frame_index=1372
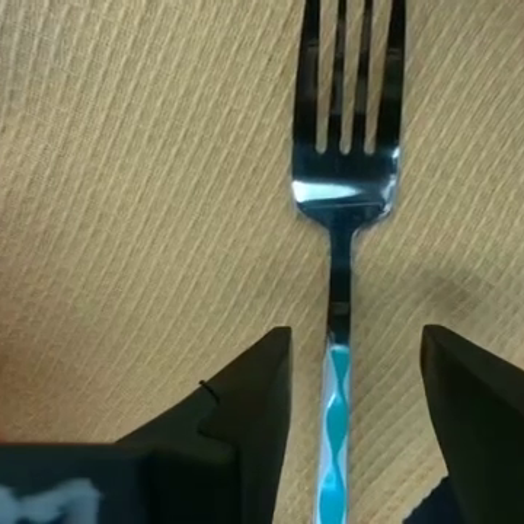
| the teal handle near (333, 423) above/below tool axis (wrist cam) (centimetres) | down by 2 |
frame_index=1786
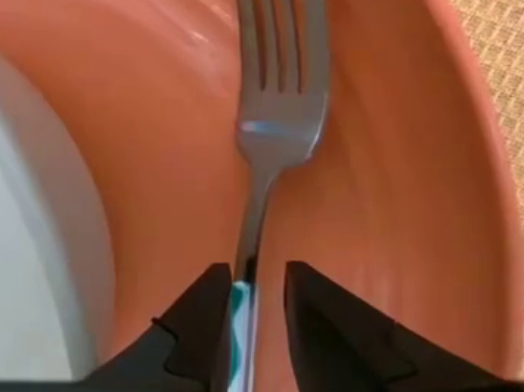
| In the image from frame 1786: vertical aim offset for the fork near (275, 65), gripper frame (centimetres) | up by 5 |
